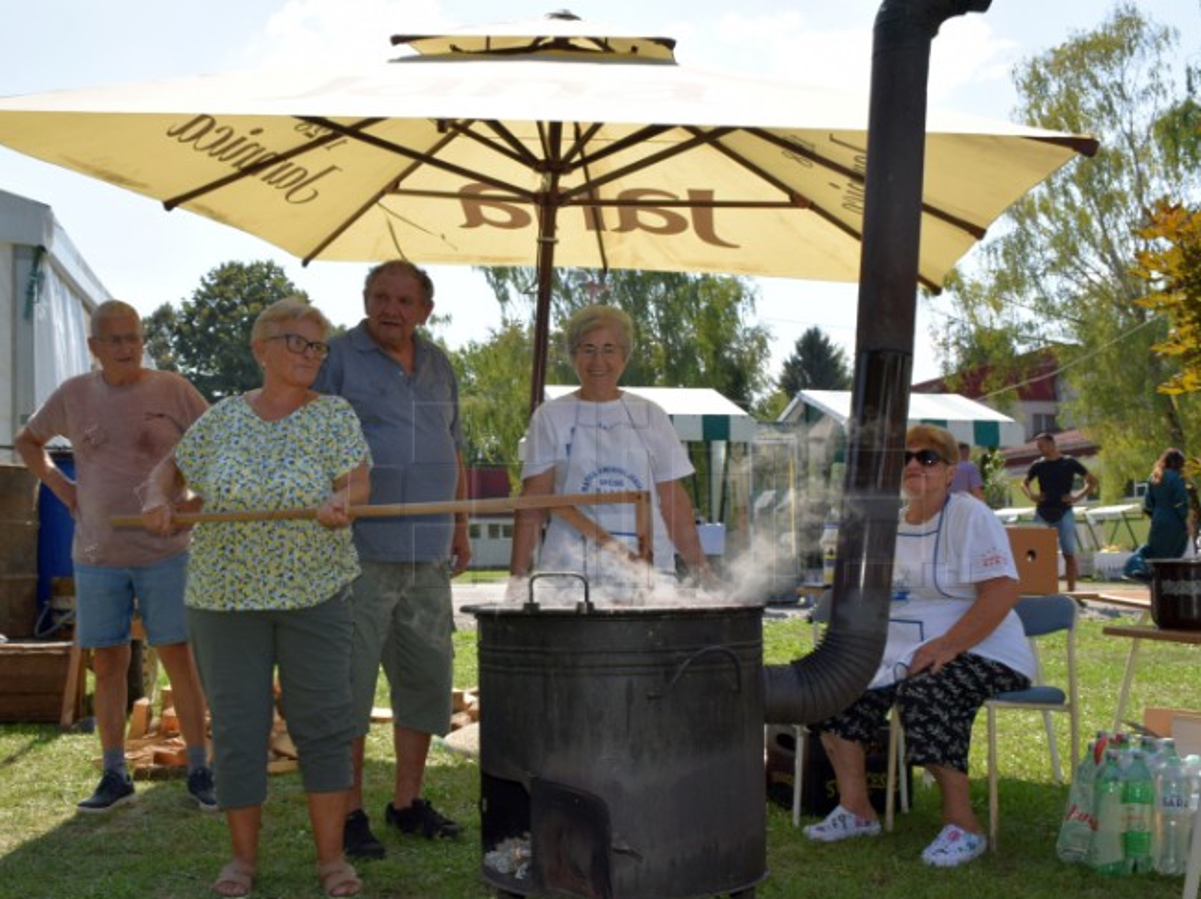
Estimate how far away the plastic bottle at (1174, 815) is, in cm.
416.0
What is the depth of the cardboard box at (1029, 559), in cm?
577.0
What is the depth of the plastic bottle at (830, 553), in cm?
388.8
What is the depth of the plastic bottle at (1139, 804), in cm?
415.2
